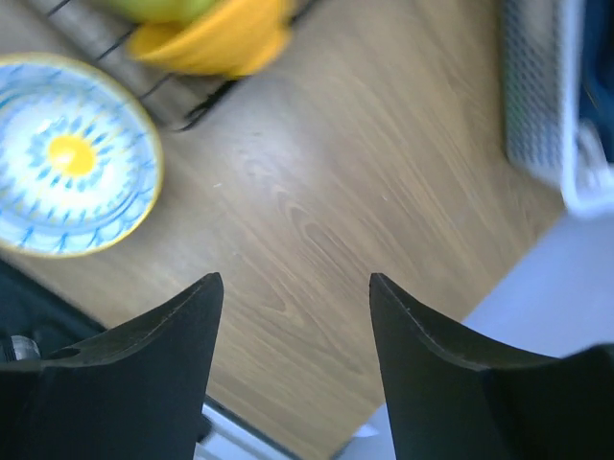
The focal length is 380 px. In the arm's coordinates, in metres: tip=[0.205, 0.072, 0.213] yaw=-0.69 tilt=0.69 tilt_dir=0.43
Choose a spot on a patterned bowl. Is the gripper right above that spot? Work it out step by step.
Patterned bowl: at (82, 162)
Where the gripper would land: (223, 200)
Offset right in the image: about -0.104 m
Offset up in the image: about 0.039 m
Image right, in the arm's axes = (cos(yaw), sin(yaw)) = (cos(-0.69), sin(-0.69)) = (0.771, -0.637)
Image up, in the arm's axes = (-sin(yaw), cos(yaw)) = (0.637, 0.771)
Move = offset right * image right + offset up * image up = -0.104 * (0.771, -0.637) + 0.039 * (0.637, 0.771) = (-0.055, 0.096) m
Target = tip + move = (0.205, 0.072) + (-0.055, 0.096) = (0.150, 0.168) m
Length of the move = sqrt((-0.055)^2 + 0.096^2) = 0.111 m
Lined up (within 0.02 m)? 0.111 >= 0.02, so no
